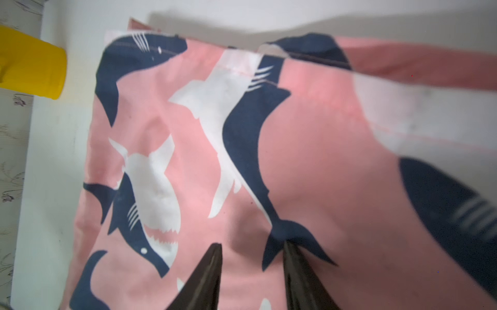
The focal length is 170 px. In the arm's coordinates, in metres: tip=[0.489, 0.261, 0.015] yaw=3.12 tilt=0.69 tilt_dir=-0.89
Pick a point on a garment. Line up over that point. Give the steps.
Garment: at (247, 151)
Spot straight below the gripper: (254, 248)
Error right in the picture ≈ 0.001 m
Error up in the picture ≈ 0.052 m
Picture right, in the arm's axes = (cos(yaw), sin(yaw)) = (cos(3.12), sin(3.12)) = (-1.000, 0.022)
Picture up, in the arm's axes = (-sin(yaw), cos(yaw)) = (-0.022, -1.000)
Move = error right × picture right + error up × picture up = 0.001 × (-1.000, 0.022) + 0.052 × (-0.022, -1.000) = (-0.002, -0.052) m
Target = tip + move = (0.489, 0.261) + (-0.002, -0.052) = (0.487, 0.209) m
Length of the move = √((-0.002)² + (-0.052)²) = 0.052 m
Lined up already (within 0.02 m)? 0.052 ≥ 0.02, so no
